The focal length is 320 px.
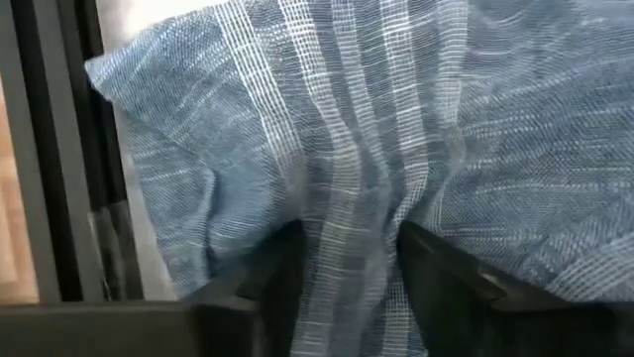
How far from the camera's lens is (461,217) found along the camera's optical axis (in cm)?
10.9

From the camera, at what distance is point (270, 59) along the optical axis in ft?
0.33

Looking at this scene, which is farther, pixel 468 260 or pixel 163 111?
pixel 163 111

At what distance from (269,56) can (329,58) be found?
0.02 meters

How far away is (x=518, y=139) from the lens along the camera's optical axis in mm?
106

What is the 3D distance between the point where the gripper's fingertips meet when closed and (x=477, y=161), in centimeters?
5.1

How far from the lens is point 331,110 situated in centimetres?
10.4

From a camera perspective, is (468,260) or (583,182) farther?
(583,182)

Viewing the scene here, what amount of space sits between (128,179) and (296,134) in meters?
0.06

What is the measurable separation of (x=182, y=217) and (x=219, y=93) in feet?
0.14

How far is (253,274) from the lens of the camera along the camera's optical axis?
0.07 metres

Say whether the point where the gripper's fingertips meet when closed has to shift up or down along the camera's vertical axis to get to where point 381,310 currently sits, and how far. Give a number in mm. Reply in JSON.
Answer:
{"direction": "down", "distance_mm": 26}

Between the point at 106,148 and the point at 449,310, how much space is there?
116 mm

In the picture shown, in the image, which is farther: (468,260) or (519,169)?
(519,169)

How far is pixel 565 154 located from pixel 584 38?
4.0 cm

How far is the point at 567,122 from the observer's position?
4.09 inches

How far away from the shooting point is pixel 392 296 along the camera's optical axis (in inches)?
4.36

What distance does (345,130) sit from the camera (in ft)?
0.34

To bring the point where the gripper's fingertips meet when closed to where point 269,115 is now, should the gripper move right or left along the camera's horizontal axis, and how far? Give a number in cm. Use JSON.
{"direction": "left", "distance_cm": 2.5}

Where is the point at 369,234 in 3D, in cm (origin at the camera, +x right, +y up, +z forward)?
(1.7, -1.8, 10.9)

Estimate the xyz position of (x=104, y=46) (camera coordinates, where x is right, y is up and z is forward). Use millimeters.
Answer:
(-77, 48, 113)

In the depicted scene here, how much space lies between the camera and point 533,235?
0.11m

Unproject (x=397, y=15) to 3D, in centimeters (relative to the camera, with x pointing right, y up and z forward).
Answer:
(2.6, 5.5, 10.5)

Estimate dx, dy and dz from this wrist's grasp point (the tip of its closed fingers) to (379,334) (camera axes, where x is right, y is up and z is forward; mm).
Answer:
(11, -33, 0)

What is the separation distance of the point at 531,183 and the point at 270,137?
0.291 feet
